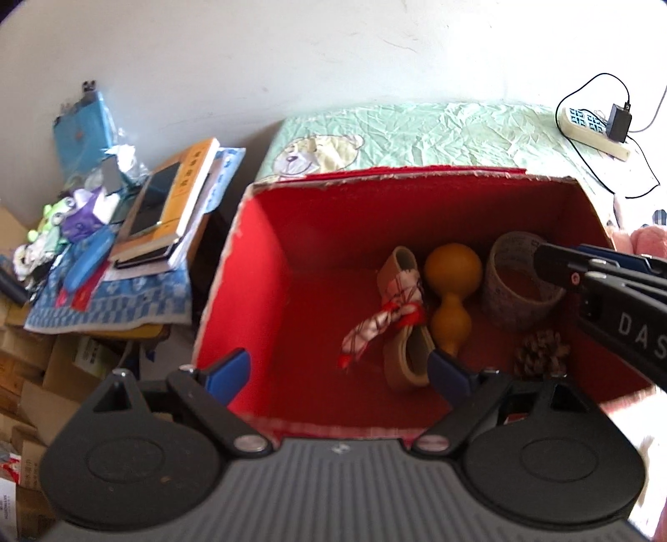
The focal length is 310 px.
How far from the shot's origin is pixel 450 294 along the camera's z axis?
0.265 meters

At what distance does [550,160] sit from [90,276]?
0.840 metres

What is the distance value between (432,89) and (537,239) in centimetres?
42.2

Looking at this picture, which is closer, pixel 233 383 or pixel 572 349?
pixel 233 383

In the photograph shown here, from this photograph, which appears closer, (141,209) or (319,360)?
(319,360)

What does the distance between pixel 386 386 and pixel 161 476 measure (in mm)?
241

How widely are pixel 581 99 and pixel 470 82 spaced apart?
27.8 cm

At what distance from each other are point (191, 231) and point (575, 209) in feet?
1.573

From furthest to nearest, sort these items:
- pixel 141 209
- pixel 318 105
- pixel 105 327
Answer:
pixel 318 105, pixel 141 209, pixel 105 327

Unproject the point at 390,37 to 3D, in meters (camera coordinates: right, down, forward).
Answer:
(0.084, -0.435, 0.432)

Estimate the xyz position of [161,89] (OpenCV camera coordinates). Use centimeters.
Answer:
(-40.3, -41.6, 50.2)

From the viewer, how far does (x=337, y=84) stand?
20.55 inches

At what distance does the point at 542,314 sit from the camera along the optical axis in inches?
9.08

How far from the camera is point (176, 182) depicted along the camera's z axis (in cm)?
46.1

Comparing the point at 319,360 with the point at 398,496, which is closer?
the point at 398,496

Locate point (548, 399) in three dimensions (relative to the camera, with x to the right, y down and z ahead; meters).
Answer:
(0.058, 0.034, 0.069)

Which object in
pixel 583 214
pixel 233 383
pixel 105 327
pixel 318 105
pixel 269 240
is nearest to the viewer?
pixel 233 383

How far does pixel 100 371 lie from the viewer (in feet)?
3.012

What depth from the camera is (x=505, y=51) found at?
1.354ft

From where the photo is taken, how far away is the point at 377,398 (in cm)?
25.9

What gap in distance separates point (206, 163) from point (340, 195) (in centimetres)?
36.7

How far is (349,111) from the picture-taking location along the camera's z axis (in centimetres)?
55.3

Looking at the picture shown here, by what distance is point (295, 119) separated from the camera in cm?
56.9
